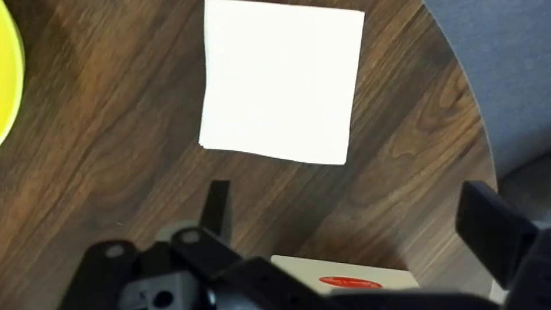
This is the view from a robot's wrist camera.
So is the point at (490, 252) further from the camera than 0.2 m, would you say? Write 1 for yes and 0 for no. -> 0
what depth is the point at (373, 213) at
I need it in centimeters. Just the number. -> 37.8
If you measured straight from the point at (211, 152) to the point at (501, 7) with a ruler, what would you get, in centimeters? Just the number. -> 89.2
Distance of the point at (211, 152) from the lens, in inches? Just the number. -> 13.8
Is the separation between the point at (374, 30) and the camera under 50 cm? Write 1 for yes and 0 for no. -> 1
